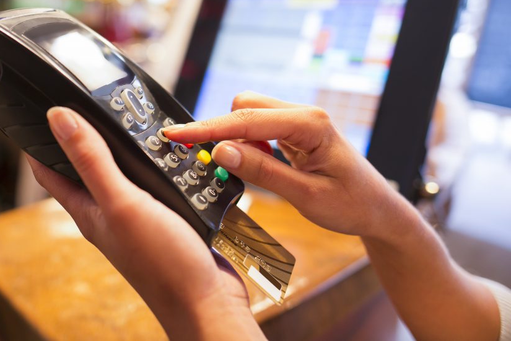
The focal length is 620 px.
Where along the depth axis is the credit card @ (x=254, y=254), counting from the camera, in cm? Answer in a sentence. The camera is separated from the credit card @ (x=254, y=254) by 33.1 cm.
